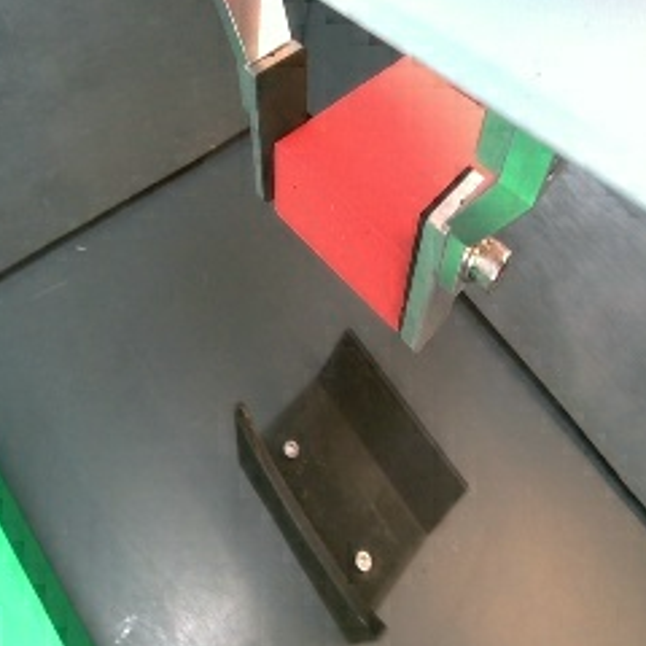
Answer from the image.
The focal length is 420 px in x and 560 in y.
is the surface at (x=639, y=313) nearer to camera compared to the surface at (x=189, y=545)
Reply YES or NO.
NO.
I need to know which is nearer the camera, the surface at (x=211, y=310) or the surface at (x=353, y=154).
surface at (x=353, y=154)
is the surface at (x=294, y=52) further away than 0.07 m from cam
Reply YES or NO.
YES.
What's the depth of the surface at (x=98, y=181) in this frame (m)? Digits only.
0.359
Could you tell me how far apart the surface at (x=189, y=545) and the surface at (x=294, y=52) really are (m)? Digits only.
0.239
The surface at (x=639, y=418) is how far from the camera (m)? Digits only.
0.330
